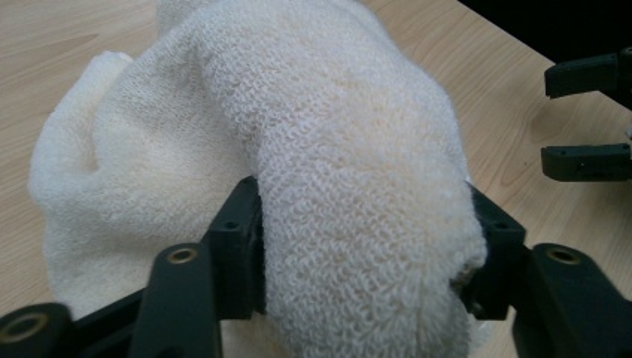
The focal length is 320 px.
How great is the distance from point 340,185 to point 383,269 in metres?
0.02

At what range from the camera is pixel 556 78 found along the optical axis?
23.7cm

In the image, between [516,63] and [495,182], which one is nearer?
[495,182]

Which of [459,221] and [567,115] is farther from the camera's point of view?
[567,115]

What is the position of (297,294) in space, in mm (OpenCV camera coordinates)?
(-4, 25, 70)

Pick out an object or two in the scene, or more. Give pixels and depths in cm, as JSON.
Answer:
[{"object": "towel", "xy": [328, 170], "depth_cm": 7.7}]

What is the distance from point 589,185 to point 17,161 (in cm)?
36.8

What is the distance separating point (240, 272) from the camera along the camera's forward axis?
0.239 ft

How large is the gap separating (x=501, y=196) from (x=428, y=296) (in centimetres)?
18.6

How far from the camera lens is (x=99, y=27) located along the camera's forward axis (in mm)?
231

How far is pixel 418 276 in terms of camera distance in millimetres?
64

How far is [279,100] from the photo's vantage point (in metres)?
0.09

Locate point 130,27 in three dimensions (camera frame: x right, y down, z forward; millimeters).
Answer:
(-137, -112, 236)

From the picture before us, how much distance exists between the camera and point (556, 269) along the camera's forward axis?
2.44 inches

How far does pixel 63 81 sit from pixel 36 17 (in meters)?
0.07

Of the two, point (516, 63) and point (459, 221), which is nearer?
point (459, 221)

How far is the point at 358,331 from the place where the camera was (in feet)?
0.21

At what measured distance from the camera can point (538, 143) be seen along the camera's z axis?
0.25 m
